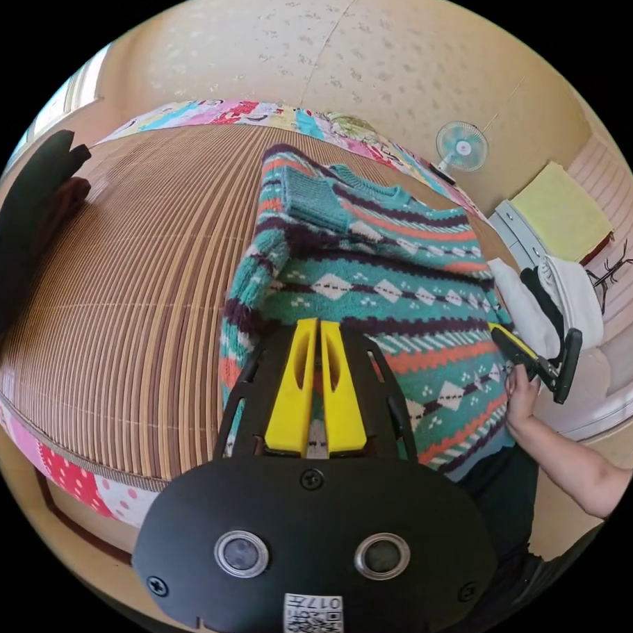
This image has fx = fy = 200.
From the camera's point of view, how much farther is the spot at (354,321) than the spot at (172,424)?
Around 9 cm, I think.

Quick one: depth of the spot at (313,278)?
23 cm.

What's the camera depth reading for the spot at (460,187)?
Roughly 129 cm from the viewpoint.

How far away from the viewer does the spot at (478,281) sit?
The depth is 39 cm.

What is the distance between the spot at (210,300) and the spot at (460,187), measured point to point?
I get 217 cm.

